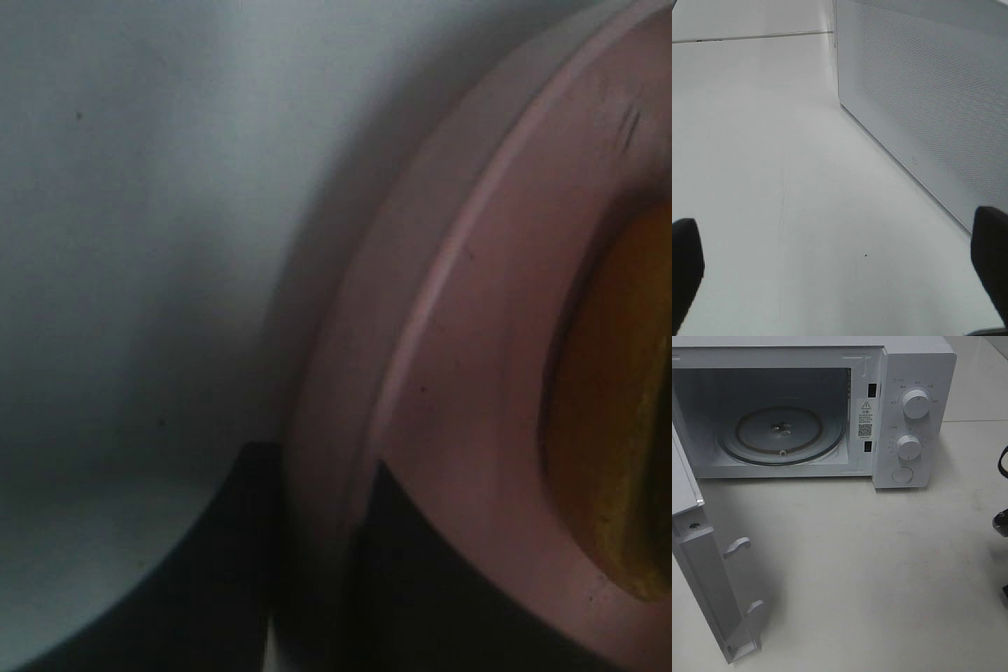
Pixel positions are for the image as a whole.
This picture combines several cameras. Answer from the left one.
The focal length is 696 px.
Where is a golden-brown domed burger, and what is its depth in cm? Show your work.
Position in the image: (639, 422)
Opposite edges: (645, 213), (645, 601)
Apparent span = 601 − 213 = 388 px
Physical span ≈ 8.4 cm
Distance = focal length × physical span / apparent span = 696 × 8.4 / 388 = 15.1 cm
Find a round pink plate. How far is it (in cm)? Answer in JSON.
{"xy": [456, 322], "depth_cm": 14.0}
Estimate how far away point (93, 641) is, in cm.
6.3
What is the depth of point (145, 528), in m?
0.121
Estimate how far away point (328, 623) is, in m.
0.089
